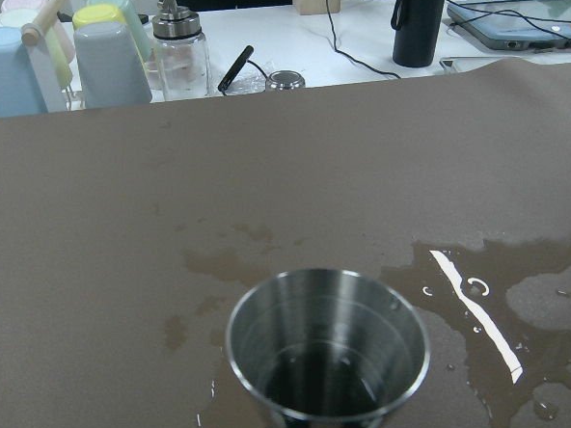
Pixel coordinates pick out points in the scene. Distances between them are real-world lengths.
how far the spot at pixel (231, 126) from the spot at pixel (61, 89)
A rough figure will do.
20 centimetres

Give me the range from the camera to the spot at pixel (308, 1). A rough figure will do.
101 centimetres

Which of the two, the spot at pixel (556, 207) or the spot at pixel (245, 22), is further from the camera?
the spot at pixel (245, 22)

Find the distance between the spot at pixel (245, 22) and the spot at pixel (308, 1). A rough figure will do.
15 centimetres

